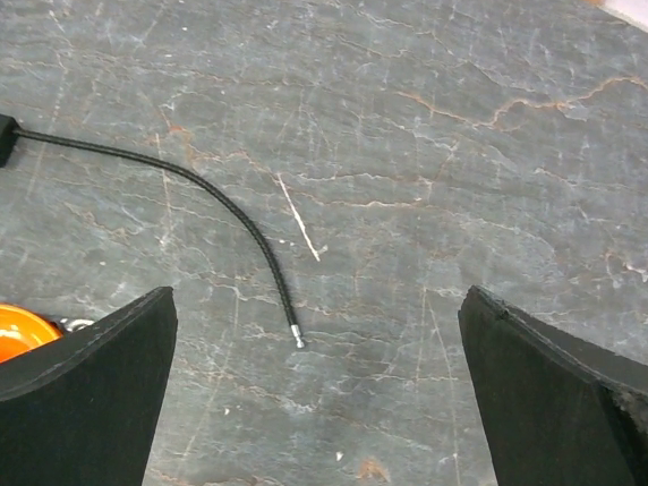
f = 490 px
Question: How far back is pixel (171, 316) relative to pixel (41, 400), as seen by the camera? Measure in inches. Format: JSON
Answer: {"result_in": 2.6}

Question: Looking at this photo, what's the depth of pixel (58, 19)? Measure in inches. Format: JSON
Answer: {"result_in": 14.1}

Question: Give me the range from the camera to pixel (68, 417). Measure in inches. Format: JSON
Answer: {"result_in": 3.3}

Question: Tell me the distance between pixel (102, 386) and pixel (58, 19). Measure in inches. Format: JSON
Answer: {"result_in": 14.1}

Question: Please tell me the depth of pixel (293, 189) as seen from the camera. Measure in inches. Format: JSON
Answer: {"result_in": 13.5}

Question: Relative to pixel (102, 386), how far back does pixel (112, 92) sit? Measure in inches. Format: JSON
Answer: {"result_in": 9.8}

